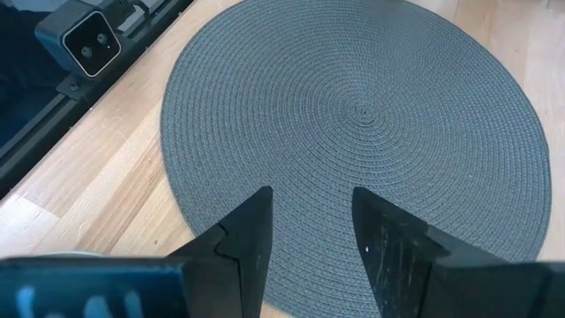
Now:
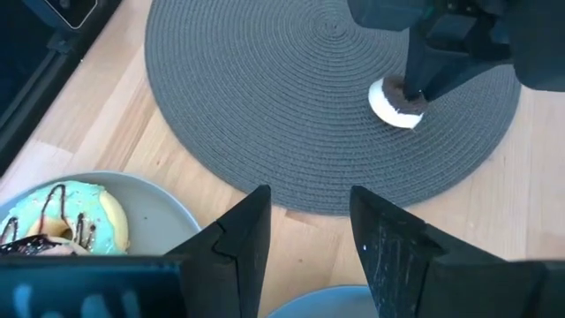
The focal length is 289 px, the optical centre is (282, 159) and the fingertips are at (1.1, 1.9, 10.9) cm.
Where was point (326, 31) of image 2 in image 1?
[355, 115]
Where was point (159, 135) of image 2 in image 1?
[162, 208]
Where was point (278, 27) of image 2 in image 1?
[306, 104]
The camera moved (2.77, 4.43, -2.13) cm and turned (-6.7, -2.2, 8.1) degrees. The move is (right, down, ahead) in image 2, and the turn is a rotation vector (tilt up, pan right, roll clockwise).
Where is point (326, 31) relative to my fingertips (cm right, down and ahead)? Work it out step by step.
In image 1: (355, 115)
Lens distortion: small
Without the rotation = (355, 115) rotated by (6.7, 2.2, -8.1) degrees = (359, 68)
Disparity in y = 68 − 31 = 37 px
Pixels from centre = 68 − 159 = -91 px
Depth = (focal length × move down − pixels from centre × move ahead) / disparity = (289 × 4.43 − (-91) × (-2.13)) / 37 = (1280.27 − 193.83) / 37 = 1086.44 / 37 = 29.4 cm
Right of the camera = (x − centre x) × depth / focal length = (326 − 282) × 29.4 / 289 = 4.5 cm
Down from the camera = (y − centre y) × depth / focal length = (31 − 159) × 29.4 / 289 = -13.0 cm
From the fingertips = (right, down, depth) − fingertips = (4.5, -13.0, 29.4) − (1.1, 1.9, 10.9) = (3.4, -14.9, 18.5) cm
Would the fingertips close on that exact spot? no
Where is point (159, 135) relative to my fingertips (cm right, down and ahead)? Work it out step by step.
In image 1: (162, 208)
Lens distortion: small
Without the rotation = (162, 208) rotated by (6.7, 2.2, -8.1) degrees = (182, 188)
Disparity in y = 188 − 135 = 53 px
Pixels from centre = 188 − 159 = 29 px
Depth = (focal length × move down − pixels from centre × move ahead) / disparity = (289 × 4.43 − 29 × (-2.13)) / 53 = (1280.27 − (-61.77)) / 53 = 1342.04 / 53 = 25.3 cm
Right of the camera = (x − centre x) × depth / focal length = (159 − 282) × 25.3 / 289 = -10.8 cm
Down from the camera = (y − centre y) × depth / focal length = (135 − 159) × 25.3 / 289 = -2.1 cm
From the fingertips = (right, down, depth) − fingertips = (-10.8, -2.1, 25.3) − (1.1, 1.9, 10.9) = (-11.9, -4.0, 14.4) cm
Would the fingertips close on that exact spot? no
